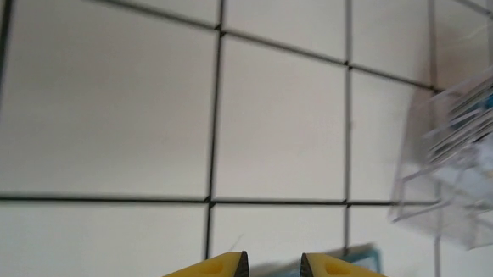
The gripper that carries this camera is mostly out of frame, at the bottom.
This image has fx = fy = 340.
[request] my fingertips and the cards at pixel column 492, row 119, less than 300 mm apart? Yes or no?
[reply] Yes
